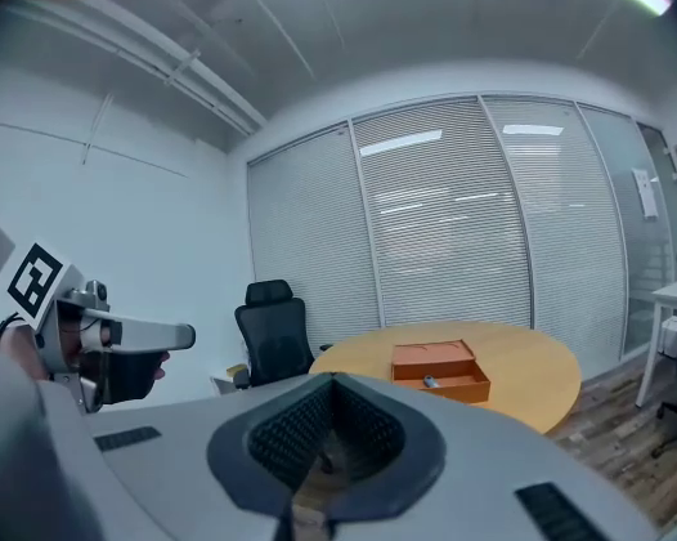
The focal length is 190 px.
Judging by eye, pixel (218, 371) is 1.34 meters from the camera.
Judging by eye, the knife at (433, 381) is 0.45 meters from the camera.
Judging by eye, pixel (408, 144) is 1.27 meters from the camera.
Judging by eye, pixel (178, 394) is 1.01 meters from the camera.
Judging by eye, pixel (448, 174) is 1.18 meters from the camera.
Judging by eye, pixel (243, 326) is 1.24 meters from the camera.
Along the camera's viewing axis, pixel (408, 116) is 1.26 meters out.
